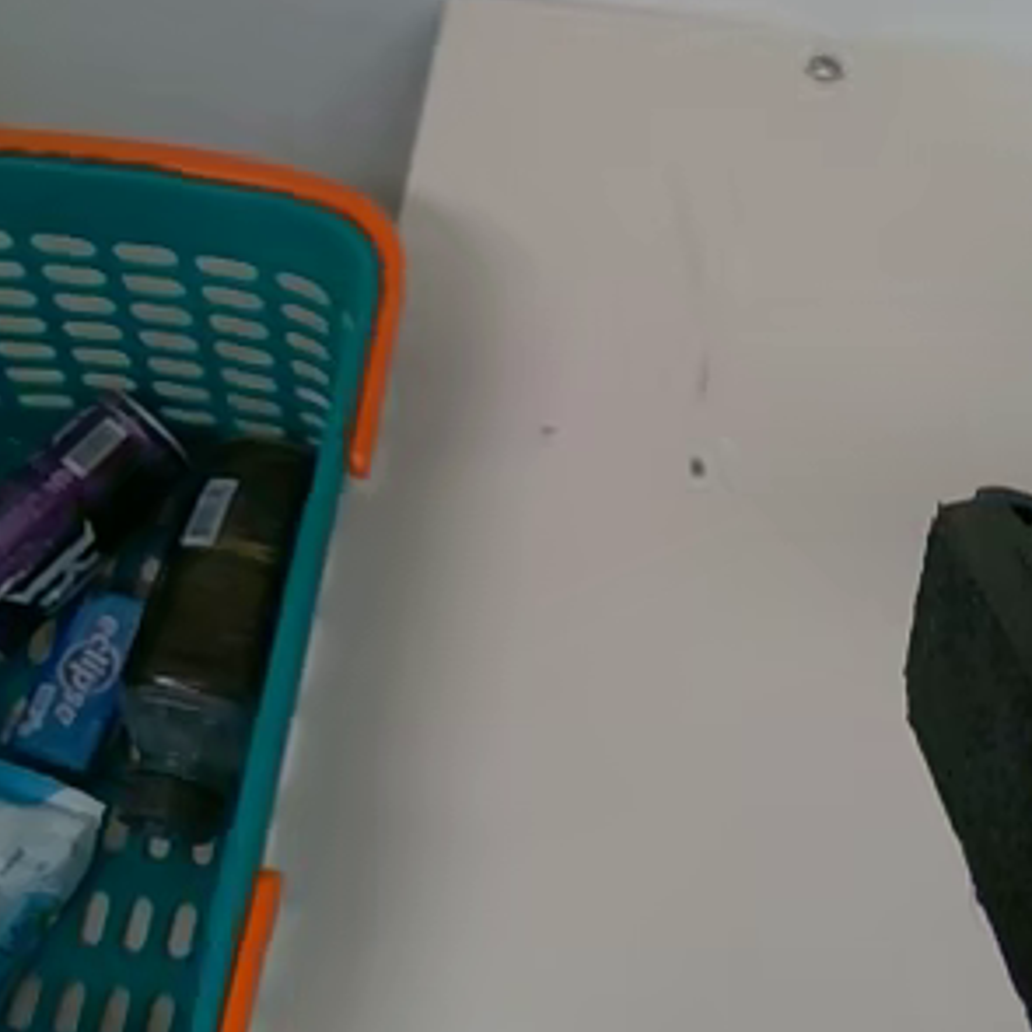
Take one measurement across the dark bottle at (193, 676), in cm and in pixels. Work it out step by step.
Actual size ≈ 16.3 cm
Edges: (158, 831), (248, 443)
Apparent size = √((248 - 158)² + (831 - 443)²) = 398 px
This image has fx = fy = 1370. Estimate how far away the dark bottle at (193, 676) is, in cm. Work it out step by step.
Distance from the camera = focal length · actual size / apparent size = 1370 · 16.3 / 398 = 56.1 cm
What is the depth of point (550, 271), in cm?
54.3
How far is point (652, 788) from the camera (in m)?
0.444
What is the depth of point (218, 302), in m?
0.563
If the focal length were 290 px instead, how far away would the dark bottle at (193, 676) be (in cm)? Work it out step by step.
Distance from the camera = focal length · actual size / apparent size = 290 · 16.3 / 398 = 11.9 cm
